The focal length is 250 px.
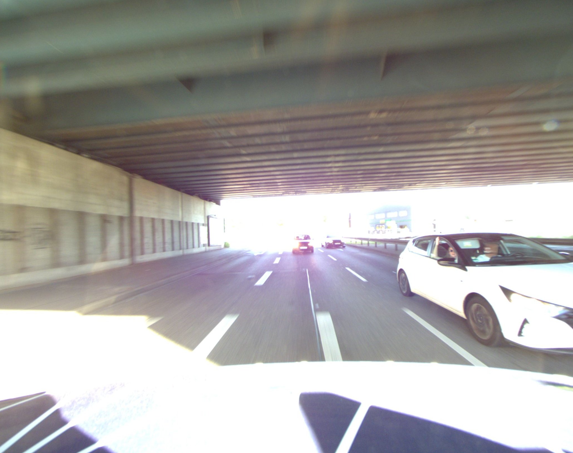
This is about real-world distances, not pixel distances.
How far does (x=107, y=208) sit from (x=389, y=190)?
19850 mm

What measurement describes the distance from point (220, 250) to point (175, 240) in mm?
7924

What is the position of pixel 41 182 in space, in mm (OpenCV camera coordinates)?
(-7851, -1391, 8950)

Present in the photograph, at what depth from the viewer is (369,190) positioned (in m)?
21.9

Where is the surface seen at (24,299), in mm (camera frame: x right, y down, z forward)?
(-6776, 1924, 7140)

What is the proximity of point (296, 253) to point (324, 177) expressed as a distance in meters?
6.17

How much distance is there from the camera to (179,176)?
50.5 ft

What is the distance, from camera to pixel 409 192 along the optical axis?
22.7m

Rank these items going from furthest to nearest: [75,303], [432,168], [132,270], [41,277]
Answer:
[432,168] > [132,270] > [41,277] > [75,303]

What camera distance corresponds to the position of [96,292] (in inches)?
304

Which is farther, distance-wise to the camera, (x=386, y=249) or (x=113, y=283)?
(x=386, y=249)

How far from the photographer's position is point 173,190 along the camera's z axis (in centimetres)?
1742

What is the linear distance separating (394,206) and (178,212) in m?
58.3

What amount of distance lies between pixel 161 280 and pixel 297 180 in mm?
10489

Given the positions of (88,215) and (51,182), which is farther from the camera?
(88,215)

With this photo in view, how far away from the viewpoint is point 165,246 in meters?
16.1

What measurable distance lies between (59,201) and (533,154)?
2010cm

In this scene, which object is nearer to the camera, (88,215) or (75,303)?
(75,303)

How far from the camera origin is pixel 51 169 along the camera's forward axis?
30.7ft

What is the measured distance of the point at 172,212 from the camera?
56.4 ft

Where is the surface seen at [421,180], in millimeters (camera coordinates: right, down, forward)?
(9700, -3246, 17456)

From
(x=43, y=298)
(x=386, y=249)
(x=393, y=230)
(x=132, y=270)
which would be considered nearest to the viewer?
(x=43, y=298)

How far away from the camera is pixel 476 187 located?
20930mm
